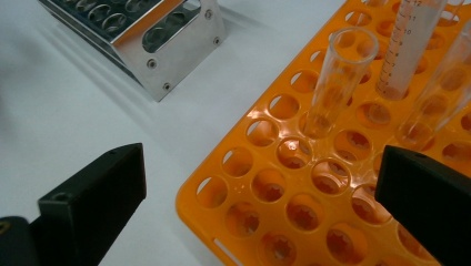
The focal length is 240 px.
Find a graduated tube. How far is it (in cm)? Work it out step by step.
Location: (408, 50)
Opposite edges: (391, 37), (422, 51)
Span in the image = √((422 − 391)² + (51 − 37)²) = 34 px
Physical span ≈ 1.6 cm
Distance from the camera = focal length × physical span ÷ span in the image = 240 × 1.6 ÷ 34 = 11.3 cm
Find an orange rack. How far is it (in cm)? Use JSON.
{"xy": [191, 213], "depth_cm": 13.0}
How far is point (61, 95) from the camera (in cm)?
26.8
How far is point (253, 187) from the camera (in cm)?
13.0
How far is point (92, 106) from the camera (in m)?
0.250
